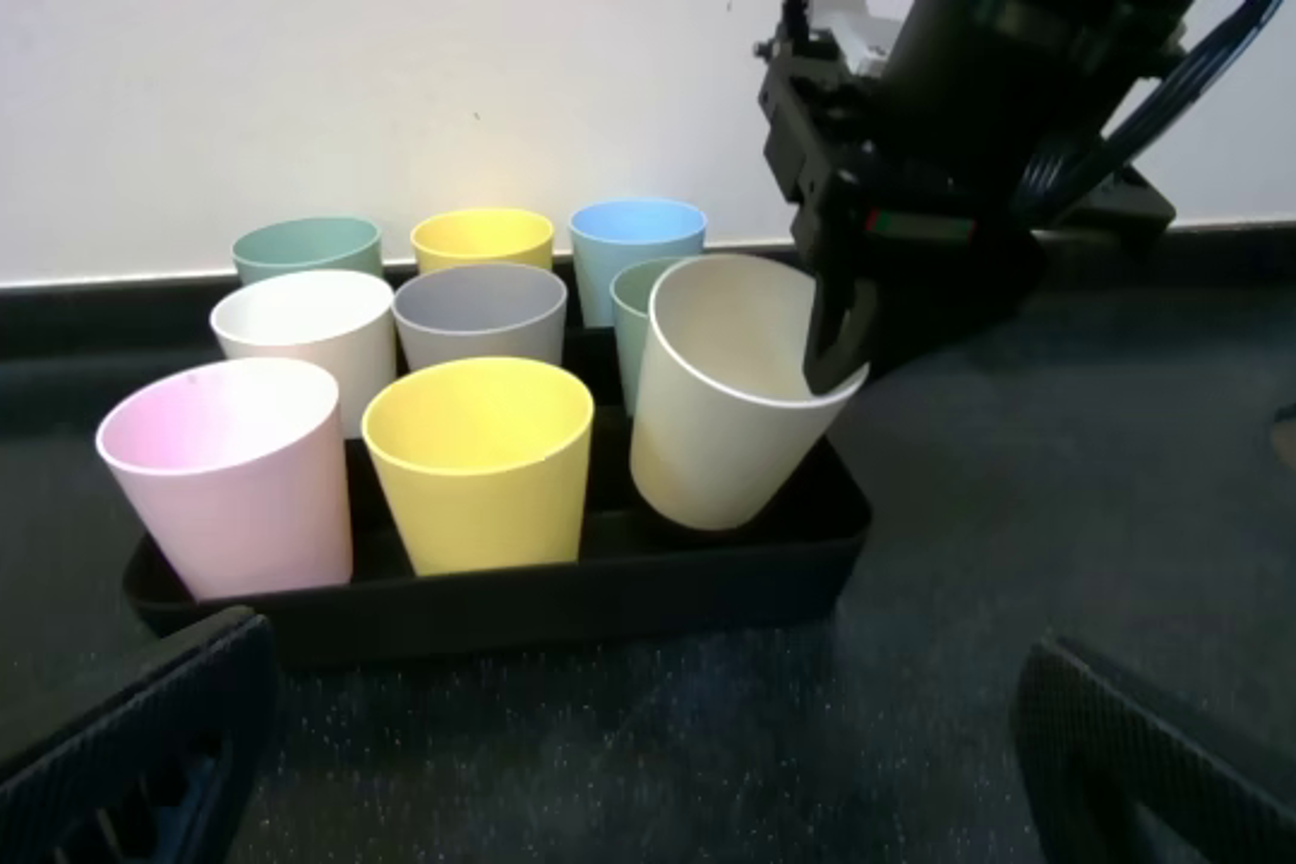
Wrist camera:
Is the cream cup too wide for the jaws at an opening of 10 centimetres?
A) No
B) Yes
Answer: A) No
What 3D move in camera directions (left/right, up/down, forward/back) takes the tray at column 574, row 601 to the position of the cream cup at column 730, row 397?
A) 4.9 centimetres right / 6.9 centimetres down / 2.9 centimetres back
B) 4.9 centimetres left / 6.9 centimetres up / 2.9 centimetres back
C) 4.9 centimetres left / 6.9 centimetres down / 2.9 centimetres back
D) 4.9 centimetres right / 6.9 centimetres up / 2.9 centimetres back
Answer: D) 4.9 centimetres right / 6.9 centimetres up / 2.9 centimetres back
